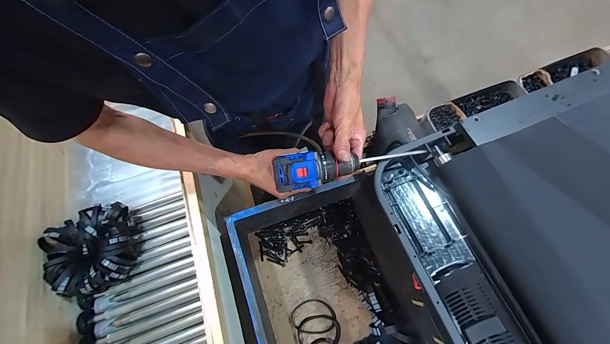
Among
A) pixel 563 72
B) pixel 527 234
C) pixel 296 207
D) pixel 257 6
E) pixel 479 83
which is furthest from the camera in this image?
pixel 479 83

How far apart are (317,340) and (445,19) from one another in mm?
2076

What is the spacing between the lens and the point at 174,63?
0.255 m

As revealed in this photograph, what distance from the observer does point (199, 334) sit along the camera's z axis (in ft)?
2.700

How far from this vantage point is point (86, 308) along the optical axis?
83.9 cm

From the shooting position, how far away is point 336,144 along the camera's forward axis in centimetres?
40.1

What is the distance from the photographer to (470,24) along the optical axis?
1.748m

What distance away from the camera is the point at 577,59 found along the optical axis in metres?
0.838

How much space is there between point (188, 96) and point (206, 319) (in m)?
0.353

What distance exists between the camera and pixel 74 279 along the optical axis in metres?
0.783

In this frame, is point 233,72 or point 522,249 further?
point 522,249

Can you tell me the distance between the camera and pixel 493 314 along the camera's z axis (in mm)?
392

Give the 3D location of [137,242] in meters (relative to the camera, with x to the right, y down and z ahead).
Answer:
(-0.577, 0.242, 0.893)

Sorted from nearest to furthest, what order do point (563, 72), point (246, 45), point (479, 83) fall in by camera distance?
point (246, 45)
point (563, 72)
point (479, 83)

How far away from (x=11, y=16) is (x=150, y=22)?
9.0cm

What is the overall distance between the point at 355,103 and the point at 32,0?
1.143ft

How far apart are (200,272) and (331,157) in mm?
303

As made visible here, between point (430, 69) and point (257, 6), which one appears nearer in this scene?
point (257, 6)

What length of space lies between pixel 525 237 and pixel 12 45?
2.036ft

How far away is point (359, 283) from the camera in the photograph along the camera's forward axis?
0.677m

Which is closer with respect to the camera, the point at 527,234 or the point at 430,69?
the point at 527,234

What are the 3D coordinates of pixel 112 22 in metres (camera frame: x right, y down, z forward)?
(-0.156, -0.121, 0.209)

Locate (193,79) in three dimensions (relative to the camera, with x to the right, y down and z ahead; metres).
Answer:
(-0.120, -0.099, 0.279)
